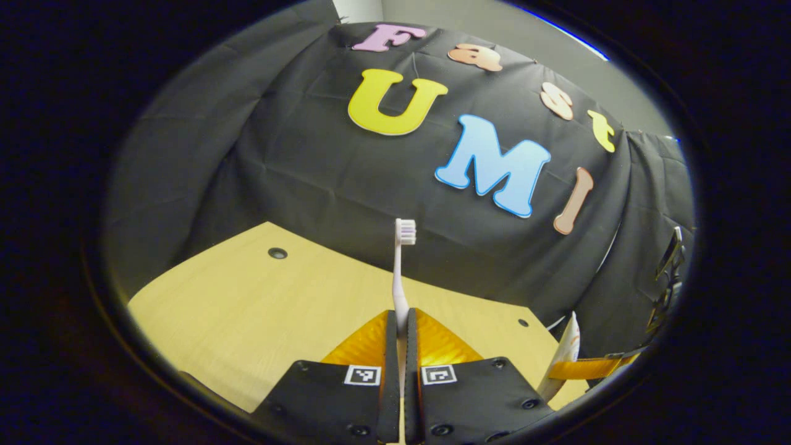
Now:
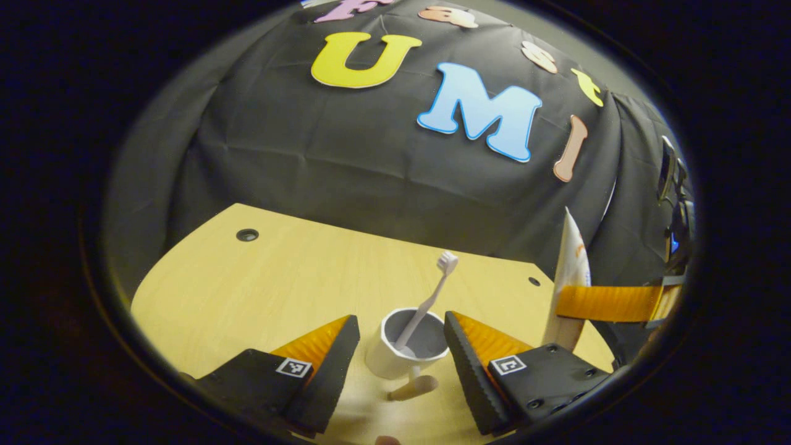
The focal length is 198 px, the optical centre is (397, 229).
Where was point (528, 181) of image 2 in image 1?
[527, 235]
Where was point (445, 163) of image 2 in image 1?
[455, 215]
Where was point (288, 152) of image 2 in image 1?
[321, 187]
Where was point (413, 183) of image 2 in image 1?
[425, 229]
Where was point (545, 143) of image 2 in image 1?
[549, 197]
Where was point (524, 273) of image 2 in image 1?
[516, 315]
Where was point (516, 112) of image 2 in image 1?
[524, 168]
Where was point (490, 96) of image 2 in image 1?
[503, 152]
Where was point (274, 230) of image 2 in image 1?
[301, 253]
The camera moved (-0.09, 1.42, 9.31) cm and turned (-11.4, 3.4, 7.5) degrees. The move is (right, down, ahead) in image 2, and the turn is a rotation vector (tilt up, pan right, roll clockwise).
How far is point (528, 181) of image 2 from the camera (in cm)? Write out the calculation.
Match in image 1: (527, 235)
Lens distortion: too large to triangulate
Estimated depth ≈ 55.9 cm
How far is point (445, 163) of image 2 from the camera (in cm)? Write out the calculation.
Match in image 1: (455, 215)
Lens distortion: too large to triangulate
Estimated depth ≈ 53.5 cm
